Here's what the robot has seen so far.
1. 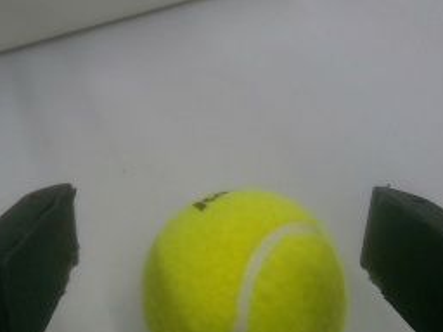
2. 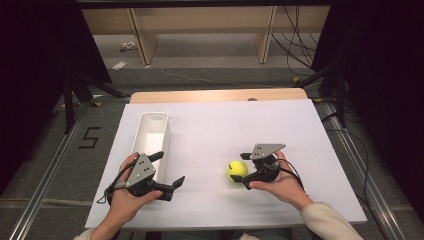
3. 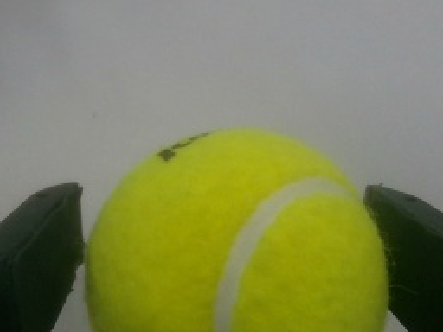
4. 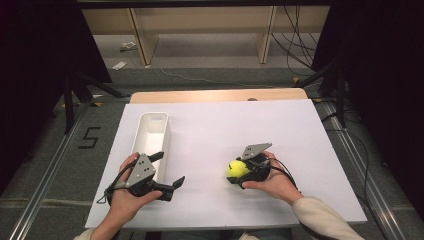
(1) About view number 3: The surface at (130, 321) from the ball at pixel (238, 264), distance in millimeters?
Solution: roughly 21 mm
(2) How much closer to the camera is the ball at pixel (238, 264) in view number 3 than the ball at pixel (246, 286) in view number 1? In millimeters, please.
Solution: 34 mm
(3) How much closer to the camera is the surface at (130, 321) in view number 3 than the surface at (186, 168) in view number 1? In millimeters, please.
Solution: 141 mm
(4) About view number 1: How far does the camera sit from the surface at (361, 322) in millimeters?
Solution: roughly 159 mm
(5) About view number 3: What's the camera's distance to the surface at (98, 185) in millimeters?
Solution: roughly 142 mm
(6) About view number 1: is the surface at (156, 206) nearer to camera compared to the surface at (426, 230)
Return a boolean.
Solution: false
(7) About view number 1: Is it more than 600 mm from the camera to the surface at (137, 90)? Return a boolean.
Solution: false
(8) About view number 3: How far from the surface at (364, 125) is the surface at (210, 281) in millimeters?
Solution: roughly 120 mm
